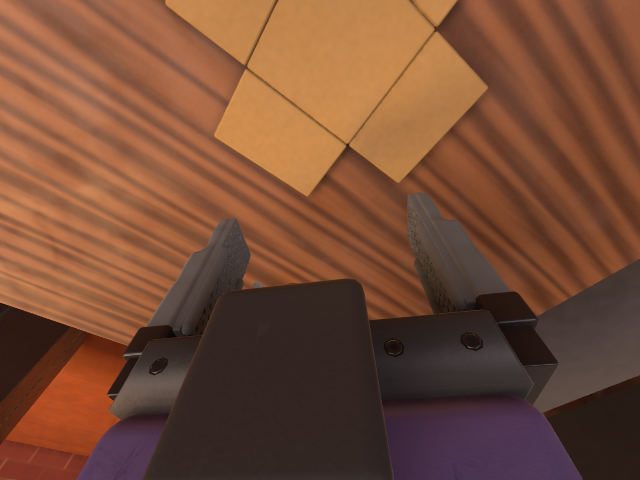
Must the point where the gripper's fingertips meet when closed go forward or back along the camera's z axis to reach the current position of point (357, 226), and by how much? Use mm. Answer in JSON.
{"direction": "forward", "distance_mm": 79}

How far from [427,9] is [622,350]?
43.51 inches

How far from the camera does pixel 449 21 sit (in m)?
0.157

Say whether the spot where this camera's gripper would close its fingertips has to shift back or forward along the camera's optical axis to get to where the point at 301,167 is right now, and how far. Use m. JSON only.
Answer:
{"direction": "forward", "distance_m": 0.043}

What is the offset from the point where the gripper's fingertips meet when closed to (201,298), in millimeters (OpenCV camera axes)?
(-48, 30, -51)

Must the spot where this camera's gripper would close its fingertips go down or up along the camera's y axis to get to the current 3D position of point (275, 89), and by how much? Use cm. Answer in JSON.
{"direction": "up", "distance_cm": 8.8}

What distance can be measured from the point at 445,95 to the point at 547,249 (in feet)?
0.591

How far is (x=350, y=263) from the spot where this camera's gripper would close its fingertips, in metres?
0.110

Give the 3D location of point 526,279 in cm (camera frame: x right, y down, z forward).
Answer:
(20.5, 3.9, 27.1)

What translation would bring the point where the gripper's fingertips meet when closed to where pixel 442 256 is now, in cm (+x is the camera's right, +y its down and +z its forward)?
(4.4, 1.4, -5.6)

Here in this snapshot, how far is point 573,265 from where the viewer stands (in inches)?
10.26

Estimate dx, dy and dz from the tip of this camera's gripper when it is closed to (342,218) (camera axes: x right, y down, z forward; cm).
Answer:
(1.7, -1.1, 7.4)

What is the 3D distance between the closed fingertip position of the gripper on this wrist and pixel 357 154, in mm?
75

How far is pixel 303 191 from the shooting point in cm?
21.2

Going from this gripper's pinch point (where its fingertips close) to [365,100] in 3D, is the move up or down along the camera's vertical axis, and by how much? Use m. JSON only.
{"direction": "up", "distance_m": 0.082}

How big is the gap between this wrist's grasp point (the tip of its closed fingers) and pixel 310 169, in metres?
0.063

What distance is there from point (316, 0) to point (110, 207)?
0.709 feet

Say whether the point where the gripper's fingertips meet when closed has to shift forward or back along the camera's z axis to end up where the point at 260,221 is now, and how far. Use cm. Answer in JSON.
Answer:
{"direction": "forward", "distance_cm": 7.6}

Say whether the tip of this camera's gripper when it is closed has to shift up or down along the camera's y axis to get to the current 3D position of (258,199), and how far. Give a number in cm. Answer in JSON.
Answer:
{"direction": "up", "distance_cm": 2.5}

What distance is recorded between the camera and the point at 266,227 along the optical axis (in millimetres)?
238
